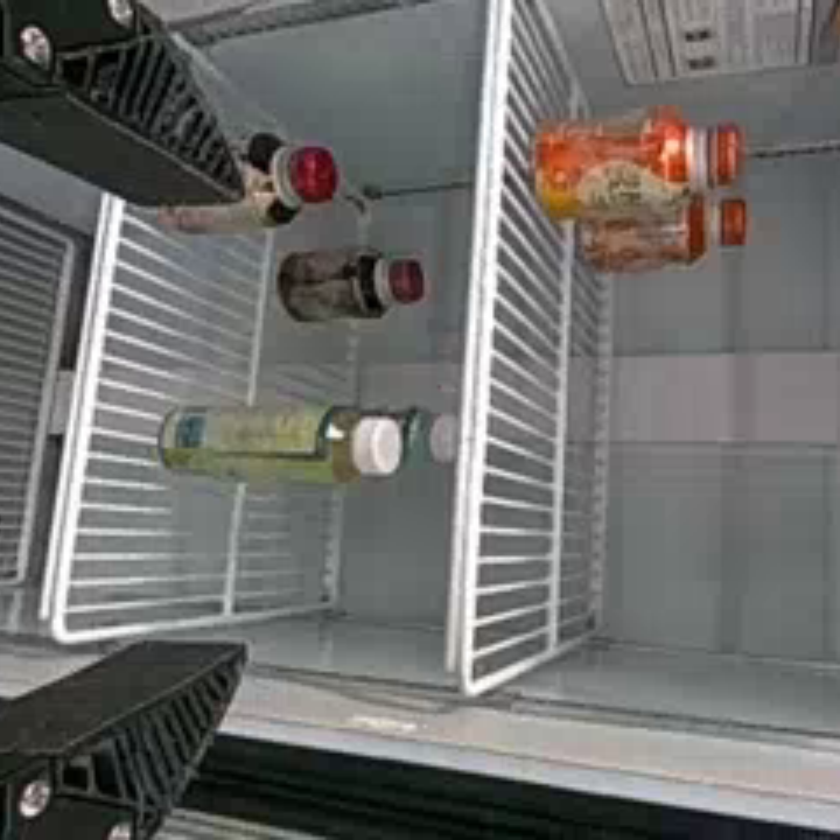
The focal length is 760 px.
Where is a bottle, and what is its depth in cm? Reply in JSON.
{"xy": [313, 446], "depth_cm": 52.3}
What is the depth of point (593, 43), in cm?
57.8
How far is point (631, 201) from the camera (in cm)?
49.2
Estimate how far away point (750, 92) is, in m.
0.63
